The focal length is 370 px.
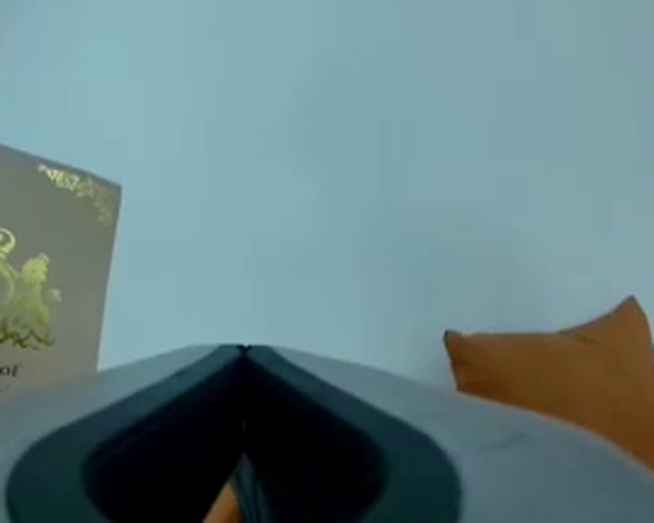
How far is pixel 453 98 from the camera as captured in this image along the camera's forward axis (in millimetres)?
601

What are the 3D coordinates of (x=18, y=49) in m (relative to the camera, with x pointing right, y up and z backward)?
(-0.932, 0.603, -0.737)

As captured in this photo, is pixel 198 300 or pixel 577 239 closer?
pixel 577 239

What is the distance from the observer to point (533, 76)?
570 millimetres

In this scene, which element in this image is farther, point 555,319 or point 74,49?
point 74,49

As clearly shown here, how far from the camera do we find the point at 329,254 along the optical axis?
2.234 feet

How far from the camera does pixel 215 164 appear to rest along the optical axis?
0.69m

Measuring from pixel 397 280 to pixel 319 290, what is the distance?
14.0 centimetres

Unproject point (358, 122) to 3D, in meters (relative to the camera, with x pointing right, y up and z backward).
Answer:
(0.063, 0.244, -0.634)

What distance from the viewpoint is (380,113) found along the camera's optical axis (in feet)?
2.05

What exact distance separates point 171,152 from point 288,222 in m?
0.30

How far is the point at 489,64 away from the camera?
1.902ft

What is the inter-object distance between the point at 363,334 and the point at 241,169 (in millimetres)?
384

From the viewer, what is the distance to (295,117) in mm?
649

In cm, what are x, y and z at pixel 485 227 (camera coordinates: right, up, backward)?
(27.1, 5.0, -63.1)

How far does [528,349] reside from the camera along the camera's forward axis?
53.7 cm

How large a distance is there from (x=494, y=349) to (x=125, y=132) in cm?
82.6

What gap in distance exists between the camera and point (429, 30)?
1.913ft

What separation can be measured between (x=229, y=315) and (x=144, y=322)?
8.42 inches

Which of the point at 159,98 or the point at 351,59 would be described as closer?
the point at 351,59

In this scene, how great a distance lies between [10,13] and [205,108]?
0.90 metres
